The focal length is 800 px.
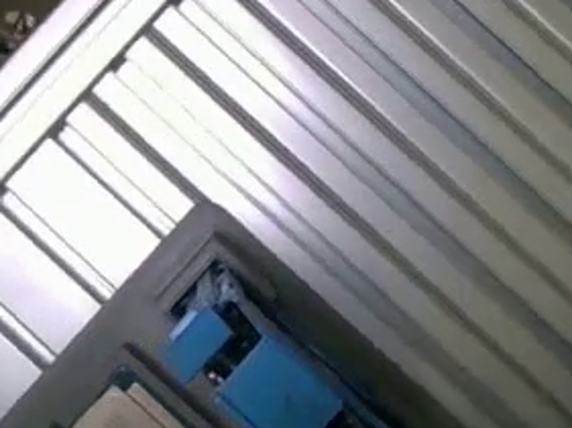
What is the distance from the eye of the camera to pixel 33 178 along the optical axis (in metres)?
0.35

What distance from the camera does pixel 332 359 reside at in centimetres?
35.5

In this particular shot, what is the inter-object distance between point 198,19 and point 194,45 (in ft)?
0.04

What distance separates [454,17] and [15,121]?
0.20 metres

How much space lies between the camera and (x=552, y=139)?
0.36m

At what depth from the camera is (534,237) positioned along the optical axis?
0.37 meters

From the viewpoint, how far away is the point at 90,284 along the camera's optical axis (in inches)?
13.87

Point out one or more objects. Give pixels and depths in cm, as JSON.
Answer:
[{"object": "disk", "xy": [251, 367], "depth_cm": 19.8}]

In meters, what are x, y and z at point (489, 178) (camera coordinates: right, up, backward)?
(0.089, 0.016, -0.364)

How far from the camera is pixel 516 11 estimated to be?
0.36m

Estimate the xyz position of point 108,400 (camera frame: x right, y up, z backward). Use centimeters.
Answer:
(-7.3, -7.7, -33.2)

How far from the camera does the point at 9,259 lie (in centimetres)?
34.9

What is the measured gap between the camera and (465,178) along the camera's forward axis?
1.191 ft

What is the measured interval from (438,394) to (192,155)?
150 millimetres

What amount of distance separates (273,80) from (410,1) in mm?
71
